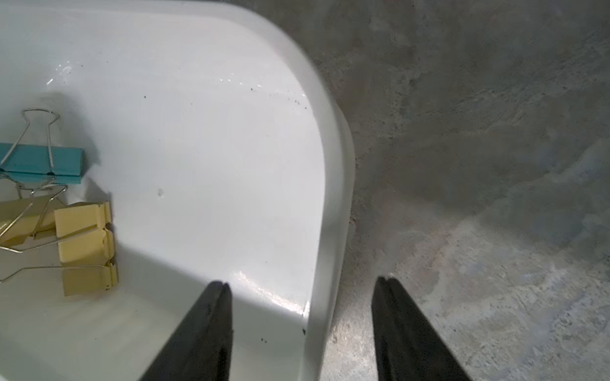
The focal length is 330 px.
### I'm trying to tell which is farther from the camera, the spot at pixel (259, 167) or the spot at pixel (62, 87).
The spot at pixel (62, 87).

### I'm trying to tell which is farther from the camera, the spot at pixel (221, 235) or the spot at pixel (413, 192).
The spot at pixel (221, 235).

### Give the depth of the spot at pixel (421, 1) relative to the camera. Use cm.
Around 14.2 centimetres.

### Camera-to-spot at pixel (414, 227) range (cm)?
Around 14.8 centimetres.

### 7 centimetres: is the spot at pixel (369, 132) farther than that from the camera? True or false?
True.

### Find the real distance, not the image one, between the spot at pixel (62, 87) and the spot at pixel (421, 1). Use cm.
Around 22.1 centimetres.

